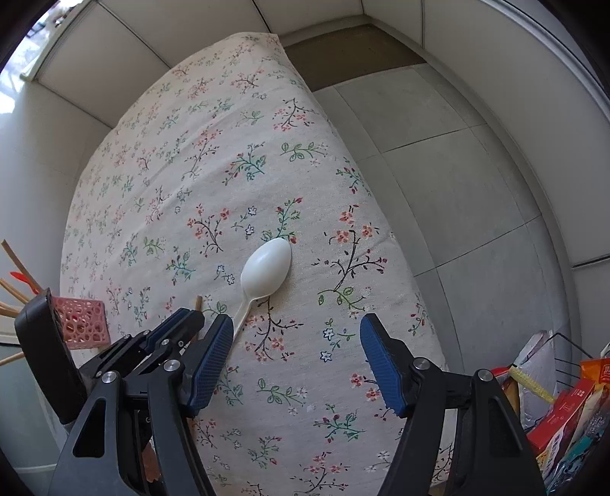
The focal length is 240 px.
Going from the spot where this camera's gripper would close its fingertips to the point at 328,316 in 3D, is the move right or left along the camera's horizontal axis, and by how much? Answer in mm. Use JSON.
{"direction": "right", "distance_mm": 22}

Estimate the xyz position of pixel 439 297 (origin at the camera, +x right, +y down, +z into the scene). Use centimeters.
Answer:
(29.8, 8.3, 42.5)

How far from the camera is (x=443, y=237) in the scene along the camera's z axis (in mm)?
440

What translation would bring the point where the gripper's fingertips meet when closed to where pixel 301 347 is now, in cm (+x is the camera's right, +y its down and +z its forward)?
(0.2, 3.5, 4.8)

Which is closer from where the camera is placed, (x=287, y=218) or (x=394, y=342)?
(x=394, y=342)

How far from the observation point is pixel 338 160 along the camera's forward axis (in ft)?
0.645

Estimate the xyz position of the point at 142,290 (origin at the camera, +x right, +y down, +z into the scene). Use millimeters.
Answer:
(-191, 40, 241)

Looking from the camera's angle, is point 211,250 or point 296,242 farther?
point 211,250

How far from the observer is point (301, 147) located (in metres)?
0.202

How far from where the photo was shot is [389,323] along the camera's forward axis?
0.524ft

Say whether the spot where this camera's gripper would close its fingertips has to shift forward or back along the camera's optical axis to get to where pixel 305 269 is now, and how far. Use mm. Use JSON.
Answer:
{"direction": "forward", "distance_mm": 56}

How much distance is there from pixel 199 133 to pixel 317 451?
1.249 ft

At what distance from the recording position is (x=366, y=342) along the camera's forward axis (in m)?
0.105

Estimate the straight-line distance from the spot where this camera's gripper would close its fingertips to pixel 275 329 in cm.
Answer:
6.4

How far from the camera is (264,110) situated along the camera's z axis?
0.756ft

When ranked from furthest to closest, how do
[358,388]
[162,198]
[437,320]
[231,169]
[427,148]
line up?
1. [427,148]
2. [437,320]
3. [162,198]
4. [231,169]
5. [358,388]

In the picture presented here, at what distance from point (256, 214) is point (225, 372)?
0.150 m

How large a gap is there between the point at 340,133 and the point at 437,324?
0.521 meters

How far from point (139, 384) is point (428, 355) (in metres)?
0.183

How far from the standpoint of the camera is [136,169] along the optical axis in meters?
0.299

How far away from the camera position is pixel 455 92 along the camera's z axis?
46.7cm

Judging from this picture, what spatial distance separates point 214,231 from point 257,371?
0.137 metres

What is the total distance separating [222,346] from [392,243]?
5.85 inches

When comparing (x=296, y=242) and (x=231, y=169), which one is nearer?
(x=296, y=242)

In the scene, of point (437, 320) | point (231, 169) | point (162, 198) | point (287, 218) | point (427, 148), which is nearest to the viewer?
point (287, 218)

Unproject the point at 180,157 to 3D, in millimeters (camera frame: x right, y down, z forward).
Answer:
(-155, -133, 262)

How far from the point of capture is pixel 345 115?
557 millimetres
